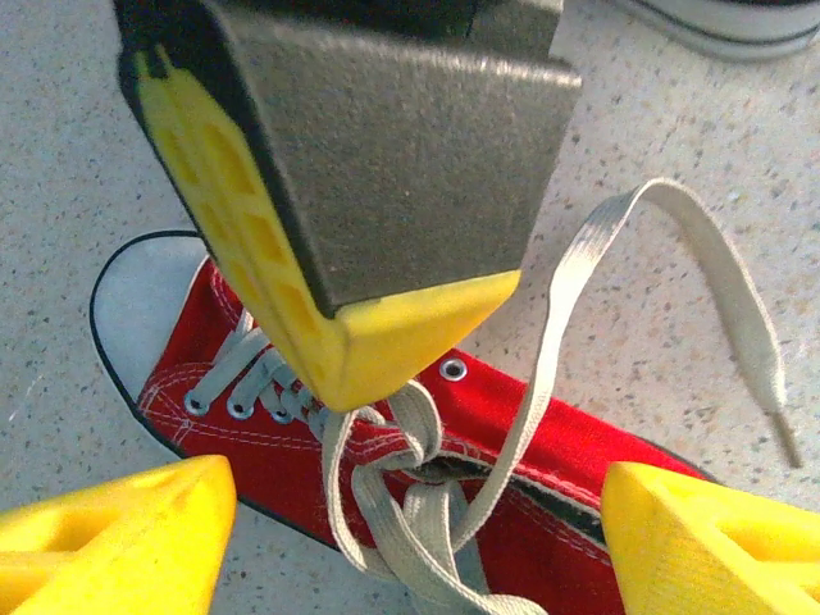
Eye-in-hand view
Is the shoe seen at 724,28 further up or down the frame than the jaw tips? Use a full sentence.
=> The shoe seen at 724,28 is further up in the frame.
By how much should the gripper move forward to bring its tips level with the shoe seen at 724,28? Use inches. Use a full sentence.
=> The axial distance from the jaws to the shoe seen at 724,28 is 5.9 inches.
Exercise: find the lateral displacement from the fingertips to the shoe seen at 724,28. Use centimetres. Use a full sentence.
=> Lining my fingers up with the shoe seen at 724,28 takes a sideways move of 11.6 centimetres right.
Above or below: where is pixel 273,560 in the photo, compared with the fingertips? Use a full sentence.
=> Pixel 273,560 appears below the fingertips in the photo.
